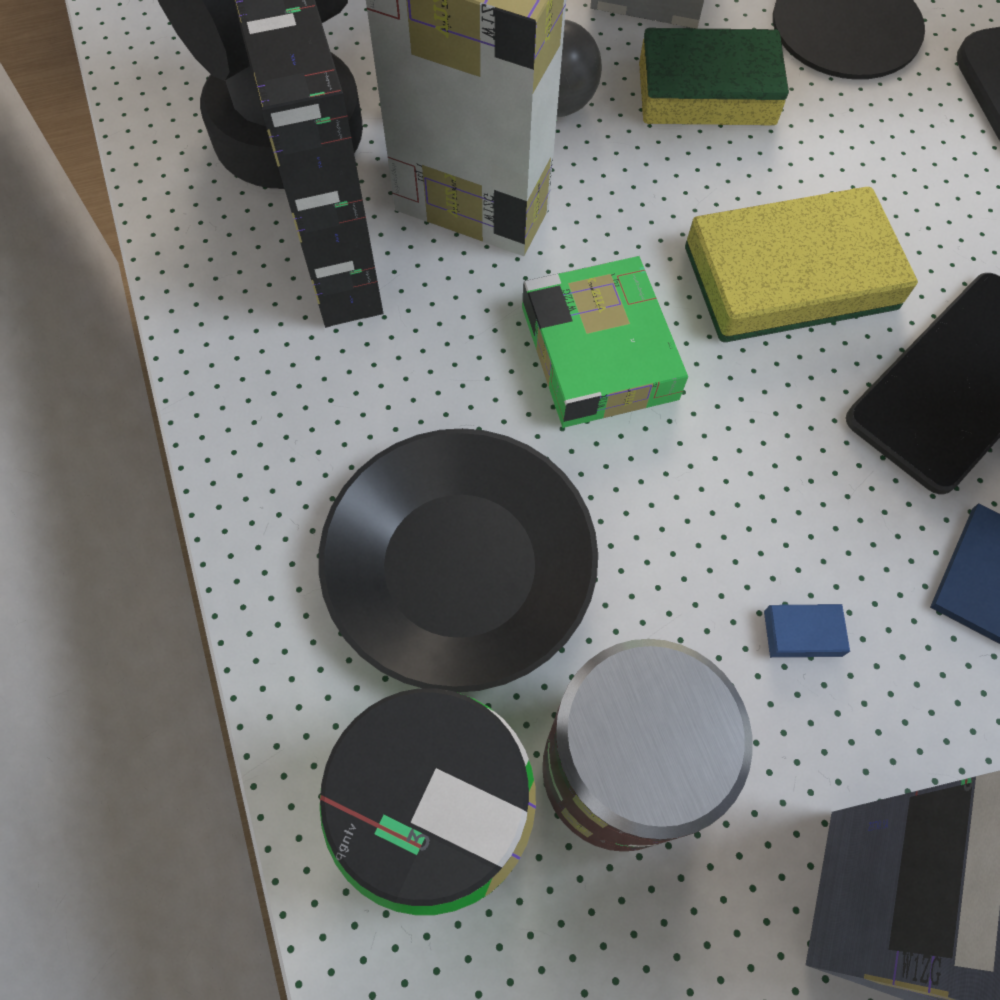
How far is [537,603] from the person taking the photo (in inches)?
18.46

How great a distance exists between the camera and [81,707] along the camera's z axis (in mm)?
654

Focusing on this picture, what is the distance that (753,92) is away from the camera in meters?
0.582

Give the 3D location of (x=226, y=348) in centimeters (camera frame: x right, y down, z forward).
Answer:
(-15.9, -8.8, 53.6)

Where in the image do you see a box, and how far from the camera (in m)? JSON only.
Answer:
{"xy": [313, 152], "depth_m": 0.420}

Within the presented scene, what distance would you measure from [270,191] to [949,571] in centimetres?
45.6

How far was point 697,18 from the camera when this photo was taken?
2.081 ft

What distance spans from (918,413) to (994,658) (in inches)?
5.43

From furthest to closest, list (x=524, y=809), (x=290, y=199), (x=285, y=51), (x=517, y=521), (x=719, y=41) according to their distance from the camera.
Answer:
(x=719, y=41), (x=517, y=521), (x=290, y=199), (x=285, y=51), (x=524, y=809)

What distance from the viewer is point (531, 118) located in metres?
0.463

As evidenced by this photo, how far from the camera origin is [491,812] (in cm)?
32.6

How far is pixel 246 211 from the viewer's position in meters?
0.576

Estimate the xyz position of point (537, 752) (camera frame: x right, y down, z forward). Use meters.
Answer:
(0.018, 0.123, 0.447)

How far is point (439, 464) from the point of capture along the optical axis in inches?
19.44

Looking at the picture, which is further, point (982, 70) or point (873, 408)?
point (982, 70)

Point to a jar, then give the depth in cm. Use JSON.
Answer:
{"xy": [427, 801], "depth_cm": 32.7}

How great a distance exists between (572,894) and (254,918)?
0.642m

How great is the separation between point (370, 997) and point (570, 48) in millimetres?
526

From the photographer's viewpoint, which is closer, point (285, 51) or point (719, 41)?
point (285, 51)
